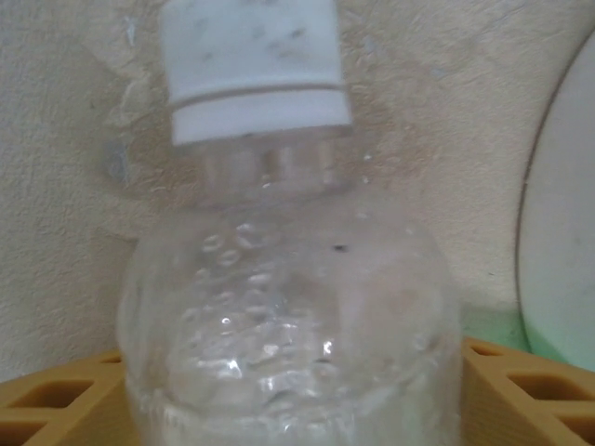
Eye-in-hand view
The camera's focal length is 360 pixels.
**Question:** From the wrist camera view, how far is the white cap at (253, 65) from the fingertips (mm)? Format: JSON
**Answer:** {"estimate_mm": 69}

